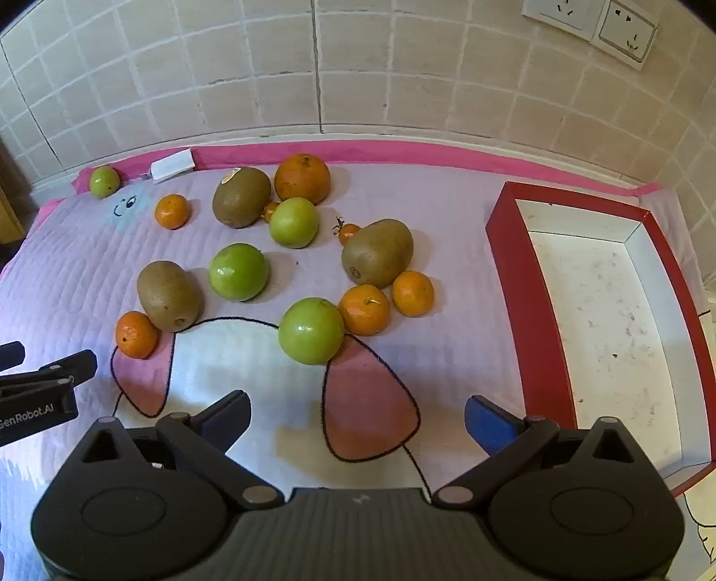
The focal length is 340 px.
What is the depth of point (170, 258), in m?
0.311
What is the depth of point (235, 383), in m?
0.260
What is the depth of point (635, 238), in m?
0.310
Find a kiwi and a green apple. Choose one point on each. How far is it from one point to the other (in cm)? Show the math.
Kiwi: at (379, 250), depth ≈ 27.0 cm
Green apple: at (312, 330), depth ≈ 24.2 cm
Gap across the image ≈ 8.1 cm
Depth gap = 27.0 - 24.2 = 2.8 cm
Total distance = √(gap across the image² + depth gap²) = √(8.1² + 2.8²) = 8.6 cm
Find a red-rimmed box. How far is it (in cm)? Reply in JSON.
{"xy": [607, 334], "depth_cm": 28.1}
